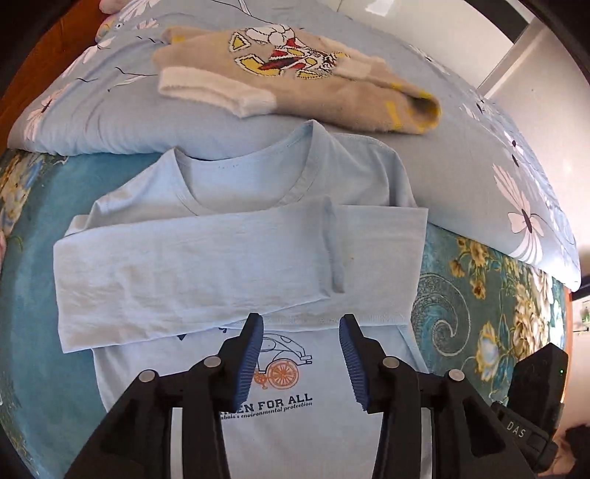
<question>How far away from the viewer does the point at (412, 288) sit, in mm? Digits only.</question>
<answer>207</answer>
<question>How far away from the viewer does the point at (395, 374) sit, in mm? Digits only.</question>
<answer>70</answer>
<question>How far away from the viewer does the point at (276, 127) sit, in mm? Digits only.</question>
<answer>201</answer>
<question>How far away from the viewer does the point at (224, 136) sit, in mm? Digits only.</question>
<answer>197</answer>
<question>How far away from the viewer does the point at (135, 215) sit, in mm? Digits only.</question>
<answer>182</answer>
